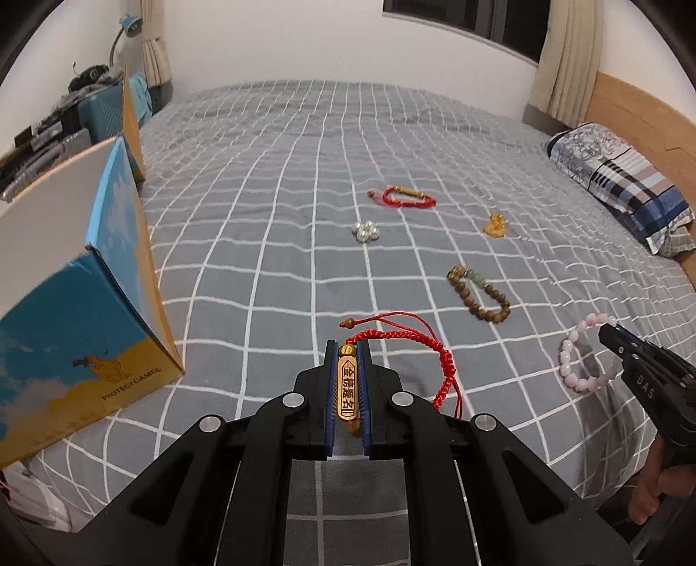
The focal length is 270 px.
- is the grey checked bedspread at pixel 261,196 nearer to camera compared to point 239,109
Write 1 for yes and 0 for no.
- 1
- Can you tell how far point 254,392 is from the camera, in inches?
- roughly 6.0in
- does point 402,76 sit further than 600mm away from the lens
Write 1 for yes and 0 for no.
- 1
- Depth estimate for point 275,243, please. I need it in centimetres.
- roughly 25.0cm
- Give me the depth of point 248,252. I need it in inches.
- roughly 9.3in
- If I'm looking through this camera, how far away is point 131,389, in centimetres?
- roughly 12.4cm
